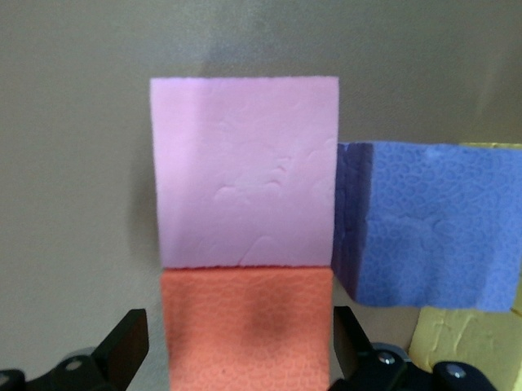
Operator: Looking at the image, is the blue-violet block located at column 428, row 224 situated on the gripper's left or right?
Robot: right
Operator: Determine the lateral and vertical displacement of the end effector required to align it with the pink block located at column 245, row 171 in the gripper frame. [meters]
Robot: right by 0.005 m and up by 0.075 m
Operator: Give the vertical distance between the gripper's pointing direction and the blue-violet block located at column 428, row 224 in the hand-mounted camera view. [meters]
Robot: up by 0.057 m
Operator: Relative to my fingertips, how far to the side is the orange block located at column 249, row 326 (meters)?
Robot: right by 0.006 m
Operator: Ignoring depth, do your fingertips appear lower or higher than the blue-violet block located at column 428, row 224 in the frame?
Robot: lower
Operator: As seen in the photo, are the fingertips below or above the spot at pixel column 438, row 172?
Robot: below
